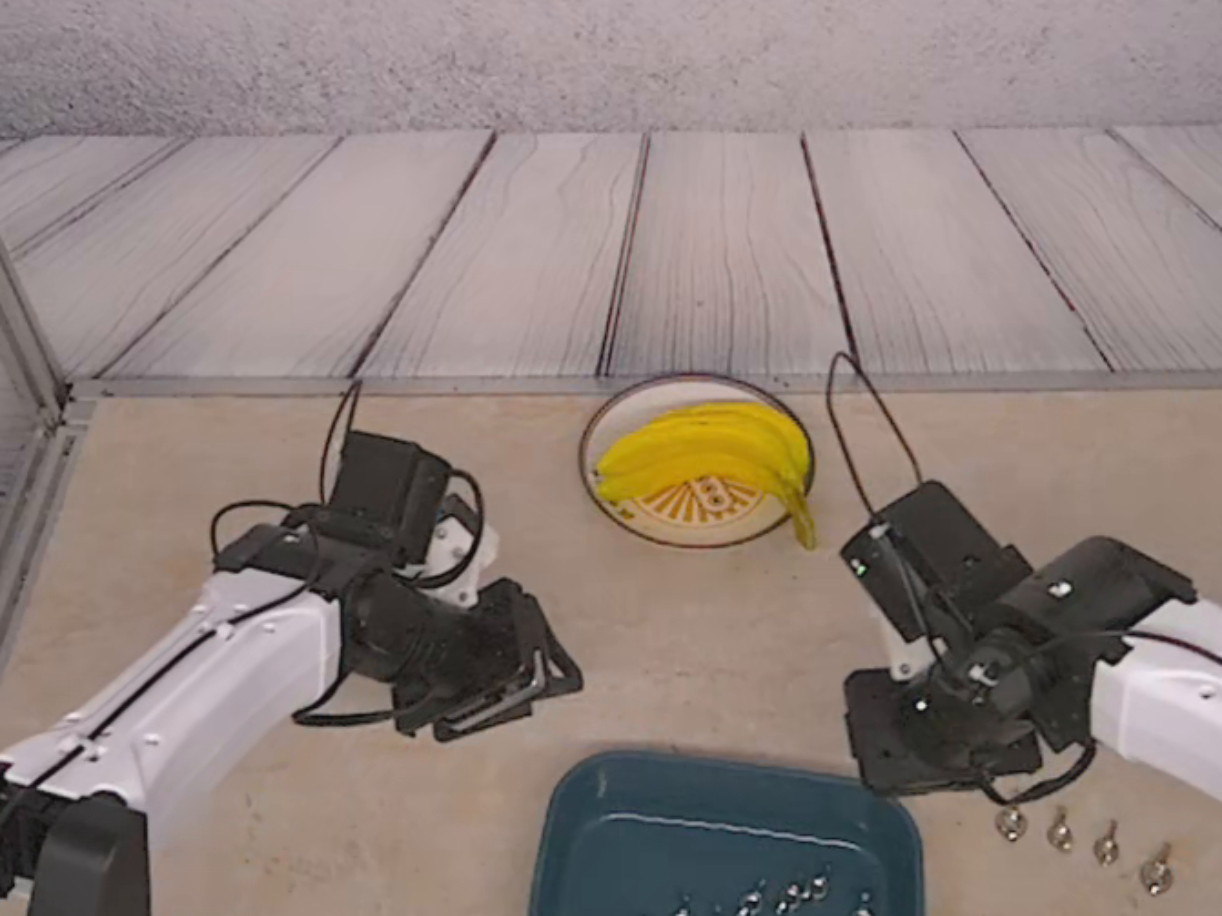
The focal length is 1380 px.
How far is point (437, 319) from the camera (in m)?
1.22
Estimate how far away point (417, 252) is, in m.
1.17
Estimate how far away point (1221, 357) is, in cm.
126.4
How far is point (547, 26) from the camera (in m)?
1.01
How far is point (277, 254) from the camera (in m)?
1.17
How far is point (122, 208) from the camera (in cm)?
113.3
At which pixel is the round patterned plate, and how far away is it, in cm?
(685, 514), 113.4 cm
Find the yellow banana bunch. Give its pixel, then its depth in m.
(754, 445), 1.118 m
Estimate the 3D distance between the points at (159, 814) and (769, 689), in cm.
58.9
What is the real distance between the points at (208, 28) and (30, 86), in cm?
15.2
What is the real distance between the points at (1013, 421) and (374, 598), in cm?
71.8
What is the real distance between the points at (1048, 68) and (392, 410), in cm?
61.3
